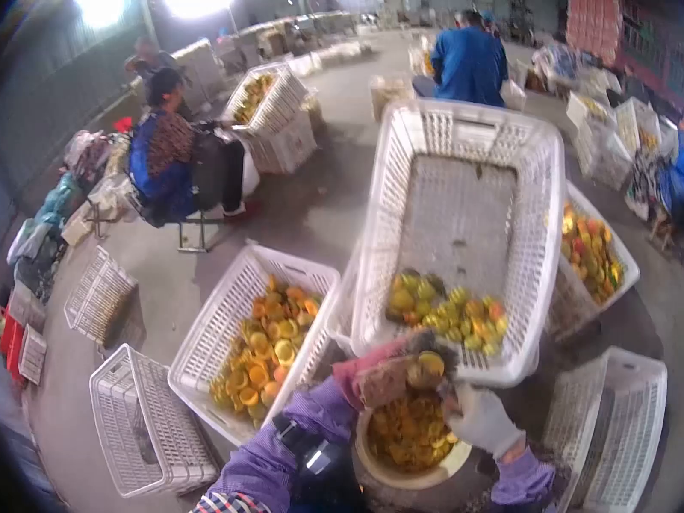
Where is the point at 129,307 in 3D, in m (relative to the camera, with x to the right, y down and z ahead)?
(-1.270, 0.292, 1.150)

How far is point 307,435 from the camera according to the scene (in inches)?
10.97

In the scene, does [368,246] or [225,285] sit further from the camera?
[225,285]

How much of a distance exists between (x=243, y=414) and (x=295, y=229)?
0.841m

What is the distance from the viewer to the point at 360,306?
1.583 feet

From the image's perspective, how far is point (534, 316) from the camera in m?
0.382

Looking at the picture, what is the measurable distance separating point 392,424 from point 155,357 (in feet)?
3.429

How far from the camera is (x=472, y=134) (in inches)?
19.16

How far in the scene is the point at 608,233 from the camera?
1.829 ft

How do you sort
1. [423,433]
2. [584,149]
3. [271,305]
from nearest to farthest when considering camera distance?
[423,433] < [271,305] < [584,149]

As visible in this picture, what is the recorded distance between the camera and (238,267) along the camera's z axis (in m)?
0.778

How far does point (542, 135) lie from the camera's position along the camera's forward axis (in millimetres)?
357

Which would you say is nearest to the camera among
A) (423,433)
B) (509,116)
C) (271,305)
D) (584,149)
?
(509,116)

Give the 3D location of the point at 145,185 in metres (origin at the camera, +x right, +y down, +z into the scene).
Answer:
(-0.855, -0.306, 0.871)

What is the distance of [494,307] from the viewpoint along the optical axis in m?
0.597

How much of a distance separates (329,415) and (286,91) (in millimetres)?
1609

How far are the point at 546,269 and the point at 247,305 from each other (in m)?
0.857

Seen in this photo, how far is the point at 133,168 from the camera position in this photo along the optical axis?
0.836 meters

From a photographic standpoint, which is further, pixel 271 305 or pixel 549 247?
pixel 271 305

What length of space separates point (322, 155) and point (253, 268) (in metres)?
0.983

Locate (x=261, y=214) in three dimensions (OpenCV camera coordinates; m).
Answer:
(-0.431, -0.221, 1.350)

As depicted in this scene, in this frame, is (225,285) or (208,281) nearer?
(225,285)

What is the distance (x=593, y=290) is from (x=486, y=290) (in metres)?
0.399
